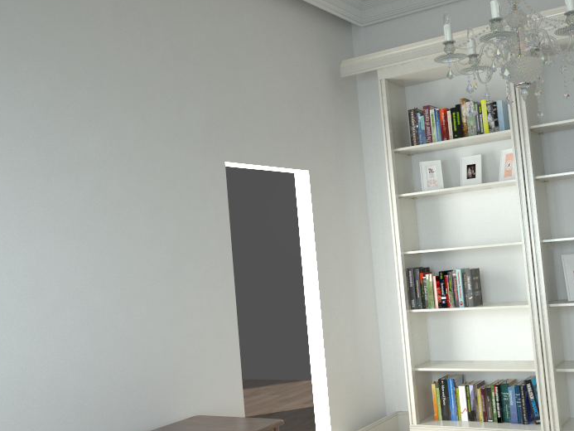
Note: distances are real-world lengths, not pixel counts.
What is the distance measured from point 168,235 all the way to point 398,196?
1.96m

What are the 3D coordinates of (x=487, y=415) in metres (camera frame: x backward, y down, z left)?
(-4.92, 1.35, -1.36)

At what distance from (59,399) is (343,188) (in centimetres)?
279

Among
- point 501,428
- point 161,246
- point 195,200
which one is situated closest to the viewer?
point 161,246

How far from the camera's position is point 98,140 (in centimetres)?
352

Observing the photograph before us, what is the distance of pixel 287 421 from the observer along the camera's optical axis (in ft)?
21.2

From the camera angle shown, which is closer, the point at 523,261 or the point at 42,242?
the point at 42,242

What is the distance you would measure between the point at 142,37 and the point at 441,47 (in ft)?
6.91

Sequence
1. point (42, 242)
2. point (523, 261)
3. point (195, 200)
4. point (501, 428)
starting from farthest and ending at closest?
point (523, 261) > point (501, 428) > point (195, 200) > point (42, 242)

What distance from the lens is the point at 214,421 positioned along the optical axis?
139 inches

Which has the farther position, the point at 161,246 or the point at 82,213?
the point at 161,246

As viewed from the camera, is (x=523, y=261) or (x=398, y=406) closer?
(x=523, y=261)

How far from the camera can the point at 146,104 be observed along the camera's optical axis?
3802mm

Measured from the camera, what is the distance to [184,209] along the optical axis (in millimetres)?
3956

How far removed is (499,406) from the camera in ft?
16.0

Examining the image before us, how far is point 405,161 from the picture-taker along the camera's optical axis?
5.39 metres

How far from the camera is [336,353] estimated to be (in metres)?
5.08

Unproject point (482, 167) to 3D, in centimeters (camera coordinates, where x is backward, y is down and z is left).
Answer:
(-518, -34, -139)

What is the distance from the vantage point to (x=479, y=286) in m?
5.03

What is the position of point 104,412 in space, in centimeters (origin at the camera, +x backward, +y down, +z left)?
(-338, 89, 83)

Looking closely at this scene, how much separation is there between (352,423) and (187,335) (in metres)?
1.82

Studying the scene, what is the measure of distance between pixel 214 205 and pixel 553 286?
7.67 feet

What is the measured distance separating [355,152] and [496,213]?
1.17 m
